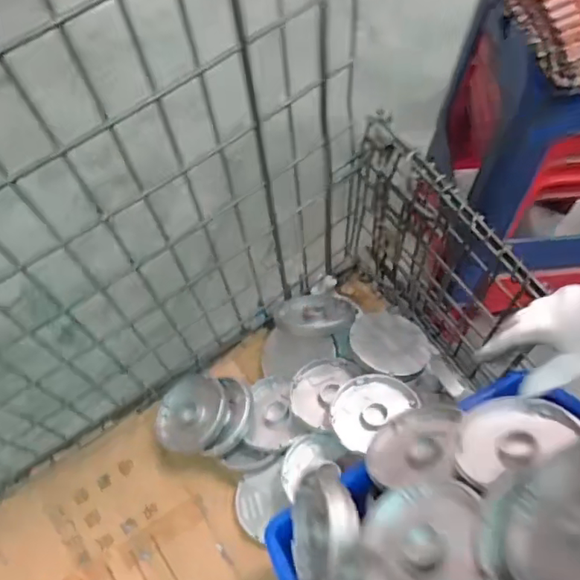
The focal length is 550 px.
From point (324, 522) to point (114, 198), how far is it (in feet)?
1.358

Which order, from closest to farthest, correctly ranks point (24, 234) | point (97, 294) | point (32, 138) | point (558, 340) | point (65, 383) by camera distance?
point (558, 340) → point (32, 138) → point (24, 234) → point (97, 294) → point (65, 383)

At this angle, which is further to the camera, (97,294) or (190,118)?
(97,294)

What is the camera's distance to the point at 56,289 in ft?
2.116

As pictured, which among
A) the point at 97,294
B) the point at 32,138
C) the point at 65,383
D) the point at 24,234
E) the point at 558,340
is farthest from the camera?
the point at 65,383

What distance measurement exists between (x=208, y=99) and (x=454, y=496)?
18.56 inches

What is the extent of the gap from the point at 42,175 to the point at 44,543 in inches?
24.99

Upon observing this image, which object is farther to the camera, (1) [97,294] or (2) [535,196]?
(2) [535,196]

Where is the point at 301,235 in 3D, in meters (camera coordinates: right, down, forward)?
(0.020, -0.088, 0.952)

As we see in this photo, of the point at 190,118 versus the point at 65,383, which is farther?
the point at 65,383

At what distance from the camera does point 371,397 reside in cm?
84.4

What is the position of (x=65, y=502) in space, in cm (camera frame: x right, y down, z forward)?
(-37.4, 35.6, 89.7)

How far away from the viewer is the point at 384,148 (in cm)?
77.3

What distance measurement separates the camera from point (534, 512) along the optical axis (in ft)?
1.453

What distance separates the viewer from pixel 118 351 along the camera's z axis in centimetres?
80.6

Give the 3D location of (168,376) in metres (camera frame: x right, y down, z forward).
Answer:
(-0.208, 0.152, 0.950)

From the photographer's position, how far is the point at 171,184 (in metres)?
0.634

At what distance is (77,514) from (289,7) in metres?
0.802

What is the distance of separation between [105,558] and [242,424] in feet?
1.043

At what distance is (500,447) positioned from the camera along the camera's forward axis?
22.61 inches

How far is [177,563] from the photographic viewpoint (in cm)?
85.7

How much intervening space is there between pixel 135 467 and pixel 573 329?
0.767m

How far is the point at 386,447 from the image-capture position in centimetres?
66.8
